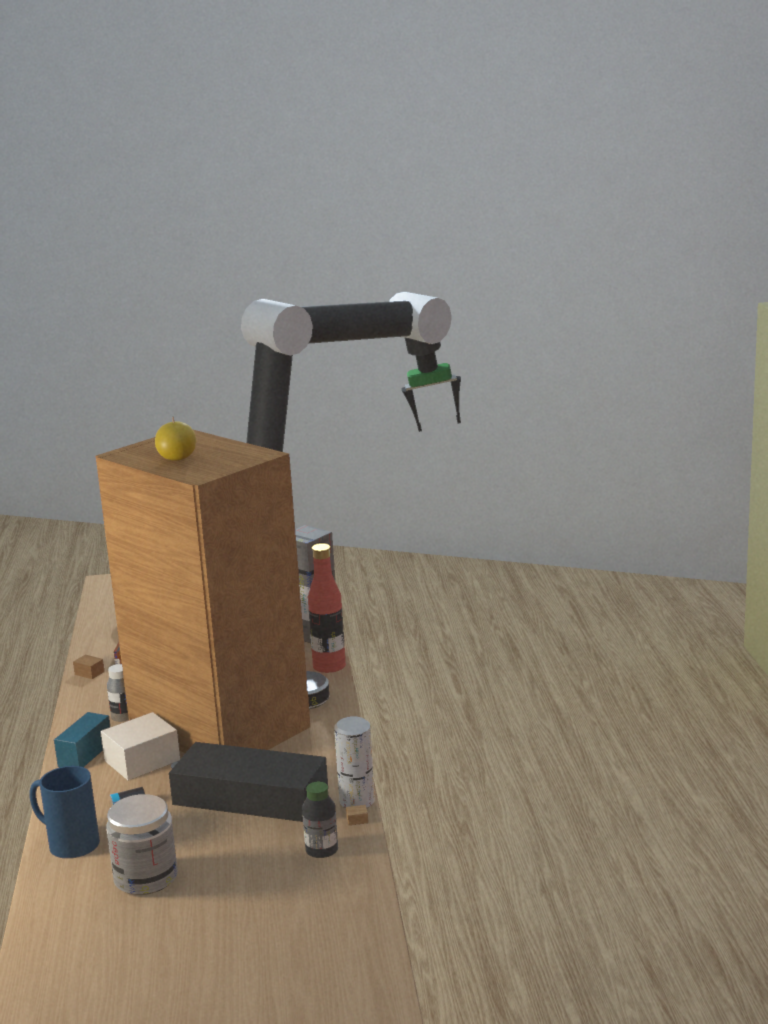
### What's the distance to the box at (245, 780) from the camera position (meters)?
2.09 meters

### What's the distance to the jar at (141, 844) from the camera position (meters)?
1.90 meters

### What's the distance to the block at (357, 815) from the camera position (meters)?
2.06 meters

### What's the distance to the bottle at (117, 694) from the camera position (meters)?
2.39 meters

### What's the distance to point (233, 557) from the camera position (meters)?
2.15 meters

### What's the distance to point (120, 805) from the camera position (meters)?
1.94 meters

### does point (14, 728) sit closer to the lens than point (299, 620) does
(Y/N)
N

